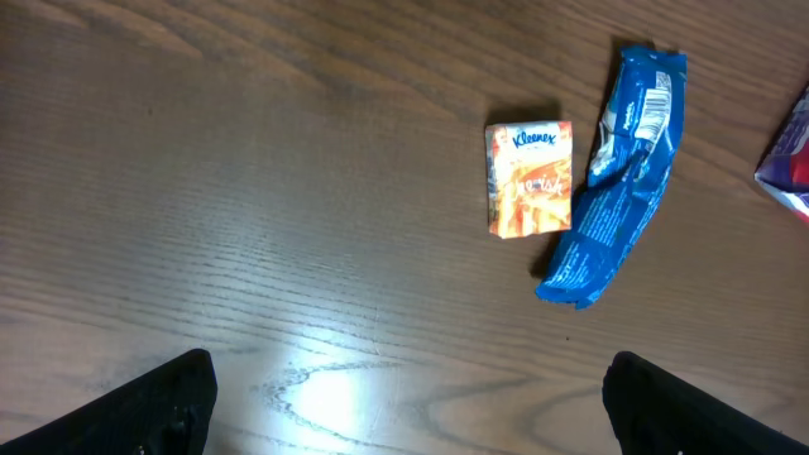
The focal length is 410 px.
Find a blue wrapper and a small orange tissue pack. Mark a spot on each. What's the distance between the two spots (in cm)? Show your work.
Blue wrapper: at (641, 120), depth ≈ 27.3 cm
Small orange tissue pack: at (529, 147), depth ≈ 26.1 cm
Difference across the image ≈ 8.2 cm
Depth difference = 27.3 - 26.1 = 1.2 cm
Distance = sqrt(difference across the image^2 + depth difference^2) = sqrt(8.2^2 + 1.2^2) = 8.3 cm
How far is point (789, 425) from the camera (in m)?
0.414
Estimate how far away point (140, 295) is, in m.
0.261
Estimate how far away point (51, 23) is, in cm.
22.1
